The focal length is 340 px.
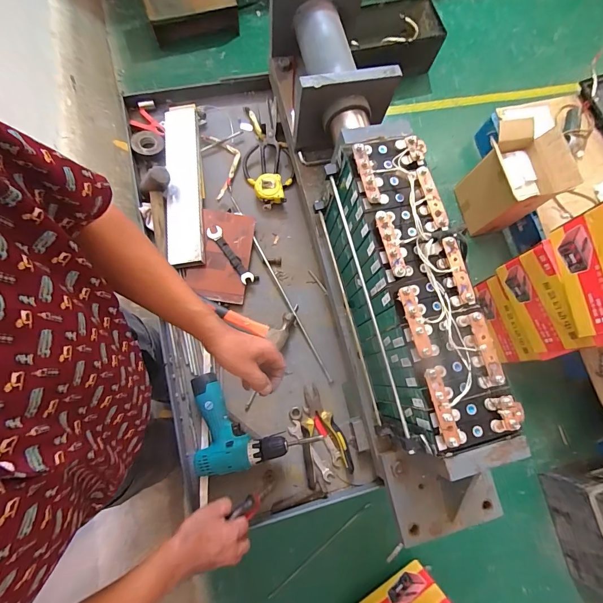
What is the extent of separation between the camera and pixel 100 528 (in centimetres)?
107.5

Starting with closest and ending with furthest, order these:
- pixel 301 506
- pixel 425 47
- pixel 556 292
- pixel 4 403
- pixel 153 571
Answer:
pixel 4 403 < pixel 153 571 < pixel 301 506 < pixel 556 292 < pixel 425 47

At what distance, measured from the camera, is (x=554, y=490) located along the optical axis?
1371 mm

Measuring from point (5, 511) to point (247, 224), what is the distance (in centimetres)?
67.3

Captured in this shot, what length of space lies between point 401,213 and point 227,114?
2.063ft

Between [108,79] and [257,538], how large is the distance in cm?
211.0

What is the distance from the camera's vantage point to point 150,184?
0.78 m

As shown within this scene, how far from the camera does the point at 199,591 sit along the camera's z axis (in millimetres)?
1238

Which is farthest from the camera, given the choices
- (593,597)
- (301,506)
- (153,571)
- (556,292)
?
(593,597)

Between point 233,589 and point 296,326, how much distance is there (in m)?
1.13

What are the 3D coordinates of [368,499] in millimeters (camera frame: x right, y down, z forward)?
(265, 780, 1337)

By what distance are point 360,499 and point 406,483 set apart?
840 mm

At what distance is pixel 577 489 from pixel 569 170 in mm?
1220

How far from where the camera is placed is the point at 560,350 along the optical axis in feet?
3.93

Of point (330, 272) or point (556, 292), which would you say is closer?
point (330, 272)

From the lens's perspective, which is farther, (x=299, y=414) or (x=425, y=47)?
(x=425, y=47)

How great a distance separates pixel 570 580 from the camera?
4.260 feet

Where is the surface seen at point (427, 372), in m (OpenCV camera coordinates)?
(0.178, 0.100, 0.482)

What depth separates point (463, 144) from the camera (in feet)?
5.95

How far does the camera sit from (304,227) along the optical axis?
84.4 cm

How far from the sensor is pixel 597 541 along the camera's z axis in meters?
1.21

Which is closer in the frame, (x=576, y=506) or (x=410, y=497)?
(x=410, y=497)

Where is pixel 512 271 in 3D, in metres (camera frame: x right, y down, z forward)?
(0.789, -0.113, 1.273)
